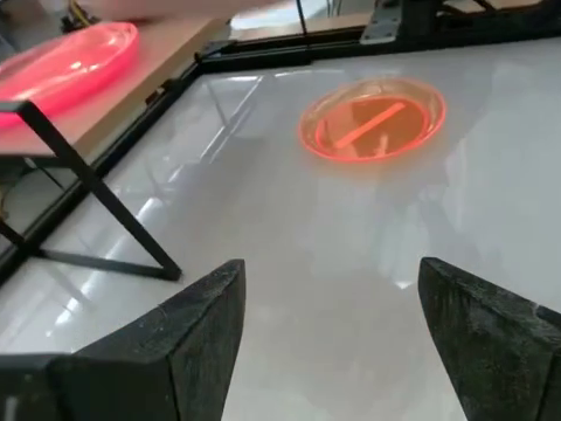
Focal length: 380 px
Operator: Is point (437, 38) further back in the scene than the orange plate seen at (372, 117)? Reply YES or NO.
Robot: YES
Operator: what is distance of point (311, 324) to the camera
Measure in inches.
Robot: Approx. 10.6 inches
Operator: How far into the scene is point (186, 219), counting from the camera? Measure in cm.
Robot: Approx. 39.2 centimeters
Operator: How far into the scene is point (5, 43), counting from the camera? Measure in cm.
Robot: Approx. 405.5 centimeters
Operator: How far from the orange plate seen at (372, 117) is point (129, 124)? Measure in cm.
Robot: Approx. 34.4 centimeters
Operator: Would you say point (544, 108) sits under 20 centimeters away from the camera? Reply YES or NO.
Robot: NO
